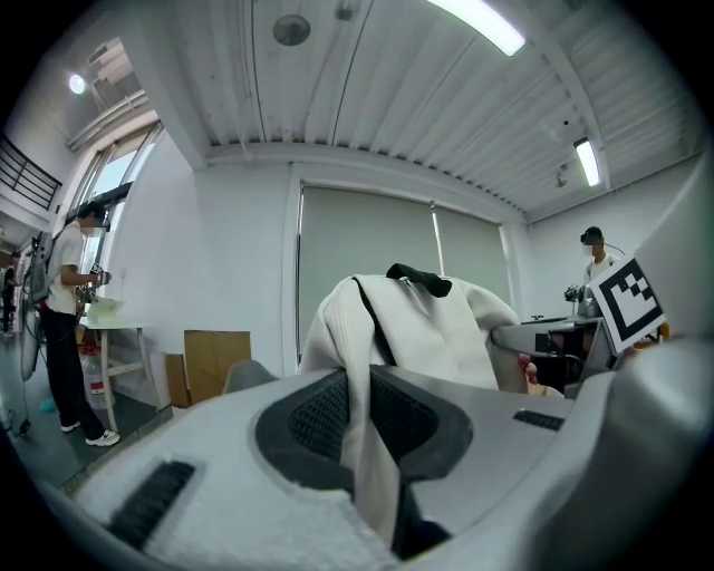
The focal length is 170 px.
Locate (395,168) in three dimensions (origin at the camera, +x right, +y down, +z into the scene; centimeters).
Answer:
(45.9, -139.1, 176.1)

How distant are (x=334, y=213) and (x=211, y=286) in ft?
4.691

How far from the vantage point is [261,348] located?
1256mm

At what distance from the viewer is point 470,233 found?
2366mm

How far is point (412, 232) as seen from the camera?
6.697ft

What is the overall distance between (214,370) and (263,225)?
4.445 ft

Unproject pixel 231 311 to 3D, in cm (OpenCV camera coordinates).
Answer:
(-106.4, 23.0, 122.5)

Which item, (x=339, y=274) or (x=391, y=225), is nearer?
(x=339, y=274)

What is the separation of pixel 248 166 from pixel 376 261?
5.839ft

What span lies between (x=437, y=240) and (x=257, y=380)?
8.434 ft

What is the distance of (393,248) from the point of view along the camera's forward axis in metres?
1.934

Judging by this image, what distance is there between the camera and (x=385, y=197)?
2.012 m

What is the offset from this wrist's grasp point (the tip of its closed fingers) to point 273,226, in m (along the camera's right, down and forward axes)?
(-0.777, -0.588, 1.309)

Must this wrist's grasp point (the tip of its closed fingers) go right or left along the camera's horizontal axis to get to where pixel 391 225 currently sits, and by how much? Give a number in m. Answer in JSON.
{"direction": "right", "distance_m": 0.405}

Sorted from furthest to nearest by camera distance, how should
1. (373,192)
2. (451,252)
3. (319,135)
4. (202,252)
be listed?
(451,252) > (373,192) > (319,135) > (202,252)

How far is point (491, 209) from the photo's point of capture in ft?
8.009

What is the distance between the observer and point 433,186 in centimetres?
202.8

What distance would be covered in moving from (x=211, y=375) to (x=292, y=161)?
2.225 metres

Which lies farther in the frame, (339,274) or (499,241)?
(499,241)

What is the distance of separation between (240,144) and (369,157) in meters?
1.473

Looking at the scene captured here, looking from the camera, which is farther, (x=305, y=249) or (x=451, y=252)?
(x=451, y=252)

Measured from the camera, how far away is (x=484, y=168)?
1.770m

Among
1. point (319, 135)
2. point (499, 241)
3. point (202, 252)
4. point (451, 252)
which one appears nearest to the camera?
point (202, 252)

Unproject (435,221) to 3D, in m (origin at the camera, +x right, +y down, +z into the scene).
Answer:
(1.113, -0.900, 2.180)

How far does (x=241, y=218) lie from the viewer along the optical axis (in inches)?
52.89

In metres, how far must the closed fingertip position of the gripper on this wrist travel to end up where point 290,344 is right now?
1.380

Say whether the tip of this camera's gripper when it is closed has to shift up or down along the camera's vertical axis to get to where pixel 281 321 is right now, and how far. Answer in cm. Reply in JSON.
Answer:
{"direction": "down", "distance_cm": 25.4}
